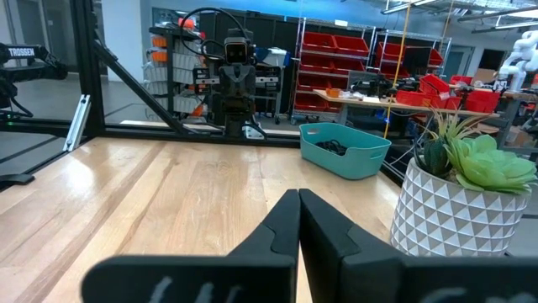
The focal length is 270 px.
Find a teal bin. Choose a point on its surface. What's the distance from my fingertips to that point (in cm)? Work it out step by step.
Where the fingertips would meet: pixel (296, 199), depth ≈ 10.9 cm
Teal bin: pixel (356, 165), depth ≈ 56.7 cm
Ahead = object depth - fingertip depth = 56.7 - 10.9 = 45.8 cm
Right of the fingertips ≈ 16.8 cm
Down from the fingertips ≈ 0.7 cm
Total distance = sqrt(ahead^2 + right^2 + down^2) = sqrt(45.8^2 + 16.8^2 + 0.7^2) = 48.8 cm
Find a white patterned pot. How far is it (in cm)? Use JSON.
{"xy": [452, 220], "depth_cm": 29.7}
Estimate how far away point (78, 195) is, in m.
0.420
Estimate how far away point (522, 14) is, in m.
4.698
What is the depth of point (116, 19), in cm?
389.2
